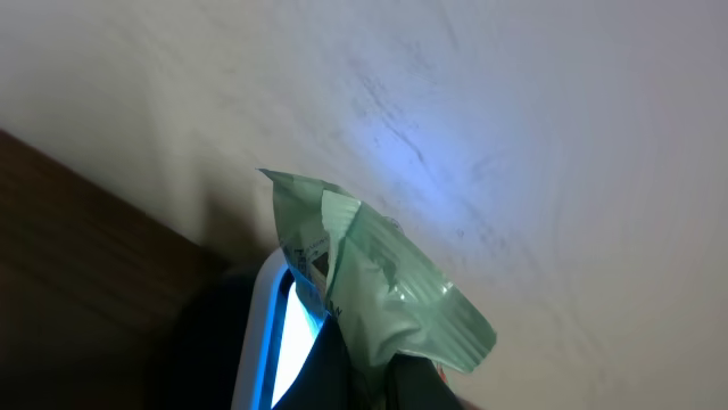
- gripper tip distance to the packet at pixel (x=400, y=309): 0.023 m.
